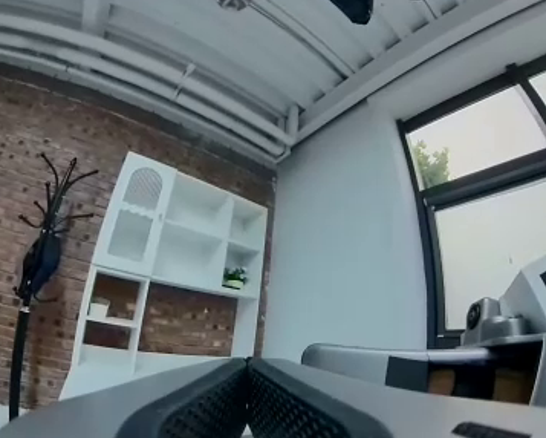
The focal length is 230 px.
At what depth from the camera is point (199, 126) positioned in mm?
1886

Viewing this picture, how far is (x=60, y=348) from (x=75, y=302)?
0.937 feet

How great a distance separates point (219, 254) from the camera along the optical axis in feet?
4.649

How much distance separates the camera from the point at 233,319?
1628 millimetres

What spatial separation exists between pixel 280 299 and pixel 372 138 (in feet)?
4.524

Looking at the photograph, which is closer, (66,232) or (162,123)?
(66,232)

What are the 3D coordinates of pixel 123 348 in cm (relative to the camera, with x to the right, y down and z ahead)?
(-88.7, 76.7, 108.3)

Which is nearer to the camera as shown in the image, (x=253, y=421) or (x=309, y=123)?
(x=253, y=421)

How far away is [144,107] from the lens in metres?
1.635

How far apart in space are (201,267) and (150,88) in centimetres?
134.9

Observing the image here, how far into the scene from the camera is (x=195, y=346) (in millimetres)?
1374

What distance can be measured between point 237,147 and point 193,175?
56.3 centimetres

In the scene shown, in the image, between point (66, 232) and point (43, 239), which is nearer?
point (43, 239)

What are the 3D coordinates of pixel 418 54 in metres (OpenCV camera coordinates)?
(1.014, -1.139, 1.335)

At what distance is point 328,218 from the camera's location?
1.690 m

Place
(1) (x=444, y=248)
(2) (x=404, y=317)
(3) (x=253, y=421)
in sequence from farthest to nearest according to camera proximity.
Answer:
(1) (x=444, y=248), (2) (x=404, y=317), (3) (x=253, y=421)

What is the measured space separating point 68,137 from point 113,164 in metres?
0.389

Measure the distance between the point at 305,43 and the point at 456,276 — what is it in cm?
187.7

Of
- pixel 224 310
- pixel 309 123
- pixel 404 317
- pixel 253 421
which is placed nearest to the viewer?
pixel 253 421

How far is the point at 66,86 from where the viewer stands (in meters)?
1.248

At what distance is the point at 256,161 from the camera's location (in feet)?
7.510

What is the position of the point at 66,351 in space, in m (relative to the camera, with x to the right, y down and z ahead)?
(-1.147, 0.727, 0.871)

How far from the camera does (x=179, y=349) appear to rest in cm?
130.2
